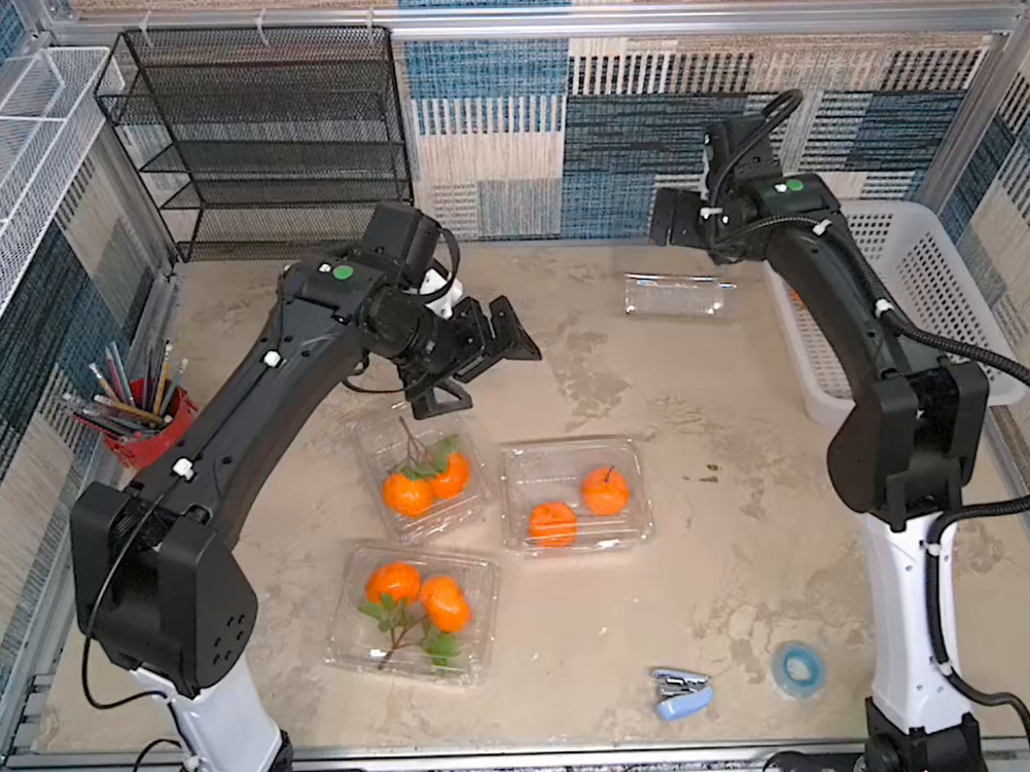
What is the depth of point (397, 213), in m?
0.67
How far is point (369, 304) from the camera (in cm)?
58.7
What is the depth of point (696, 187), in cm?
120.7
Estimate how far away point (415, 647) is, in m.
0.82
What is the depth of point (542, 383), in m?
1.07
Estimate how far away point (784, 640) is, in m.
0.85
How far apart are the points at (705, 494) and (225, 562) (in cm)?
65.2
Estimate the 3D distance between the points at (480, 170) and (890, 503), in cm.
74.8
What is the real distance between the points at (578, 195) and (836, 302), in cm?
61.5
